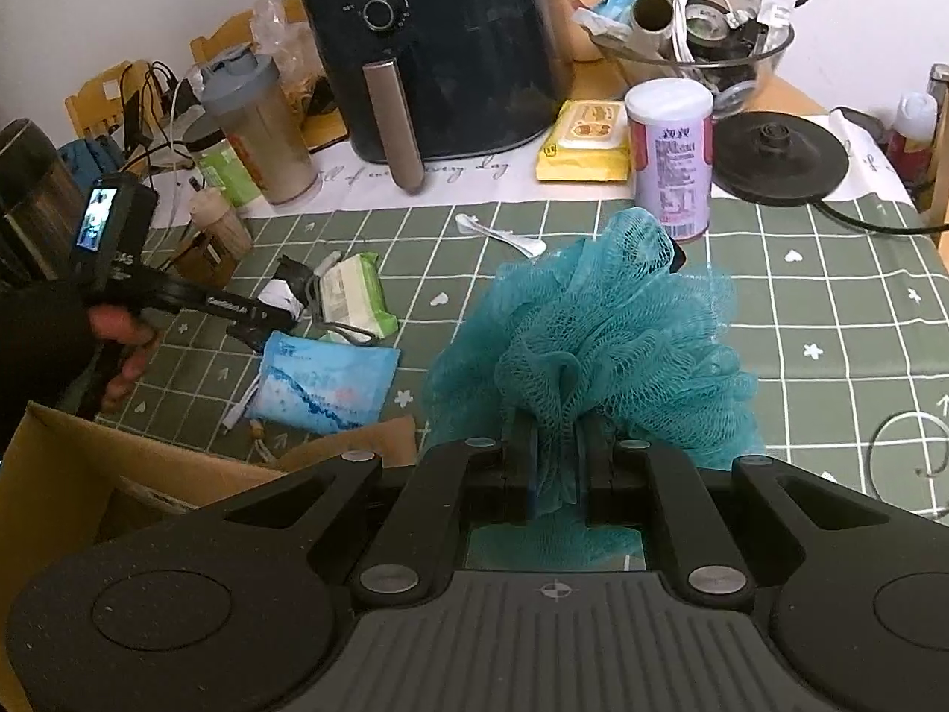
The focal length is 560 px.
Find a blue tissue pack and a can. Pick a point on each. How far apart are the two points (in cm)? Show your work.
Blue tissue pack: at (316, 385), depth ~ 39.4 cm
Can: at (668, 109), depth ~ 38.2 cm
Difference across the image ~ 33.1 cm
Depth difference = 39.4 - 38.2 = 1.2 cm
Total distance = sqrt(difference across the image**2 + depth difference**2) = sqrt(33.1**2 + 1.2**2) = 33.1 cm
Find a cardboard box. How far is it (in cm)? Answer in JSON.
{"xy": [117, 472], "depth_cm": 23.4}
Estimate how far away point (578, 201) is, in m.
0.520
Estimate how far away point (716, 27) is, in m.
0.506
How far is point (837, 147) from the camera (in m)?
0.499
